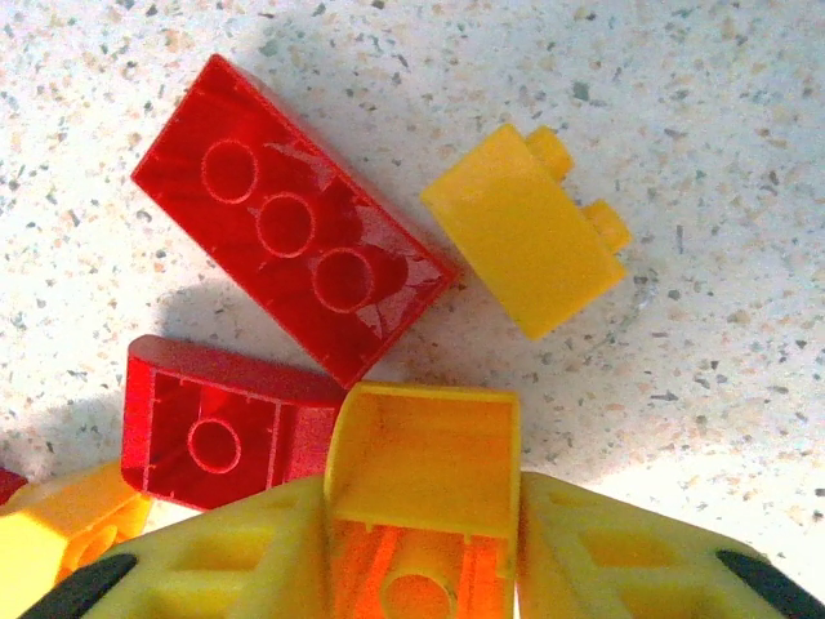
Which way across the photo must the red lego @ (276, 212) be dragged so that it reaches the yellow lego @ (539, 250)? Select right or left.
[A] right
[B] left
A
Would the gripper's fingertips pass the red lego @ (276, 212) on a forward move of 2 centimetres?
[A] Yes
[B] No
B
